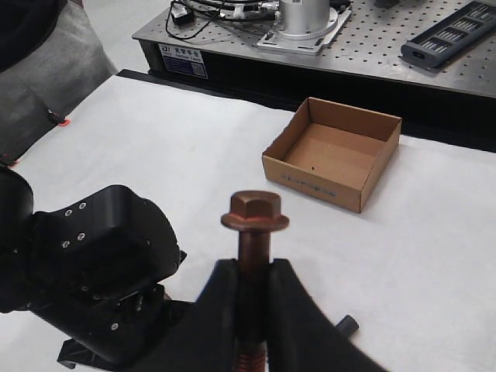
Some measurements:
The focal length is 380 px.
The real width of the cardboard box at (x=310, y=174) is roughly sixteen centimetres.
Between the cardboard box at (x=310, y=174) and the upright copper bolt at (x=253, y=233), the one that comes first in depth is the upright copper bolt.
